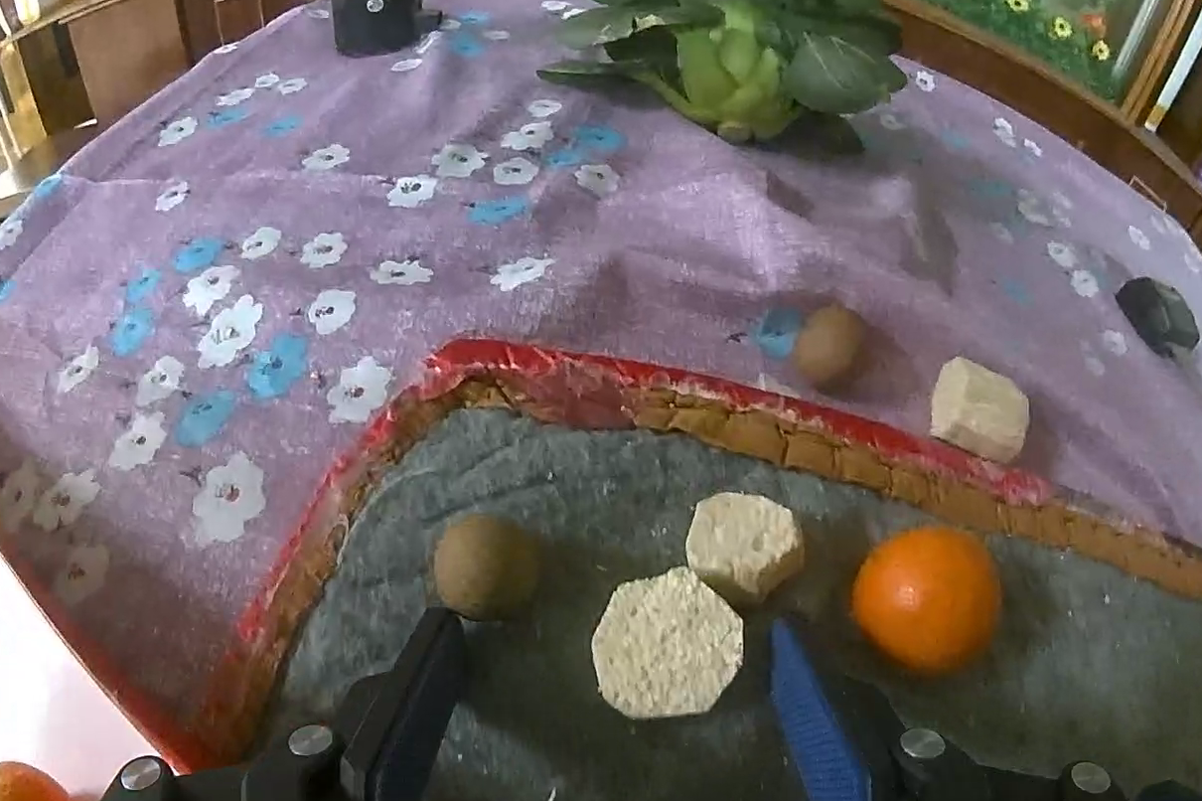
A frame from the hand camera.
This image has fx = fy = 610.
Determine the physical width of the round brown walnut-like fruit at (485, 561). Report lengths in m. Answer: 0.021 m
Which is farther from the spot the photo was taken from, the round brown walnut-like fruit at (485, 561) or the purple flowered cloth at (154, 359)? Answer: The purple flowered cloth
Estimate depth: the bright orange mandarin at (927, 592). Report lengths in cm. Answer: 11.6 cm
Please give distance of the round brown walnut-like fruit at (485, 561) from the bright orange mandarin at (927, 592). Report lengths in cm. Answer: 9.2 cm
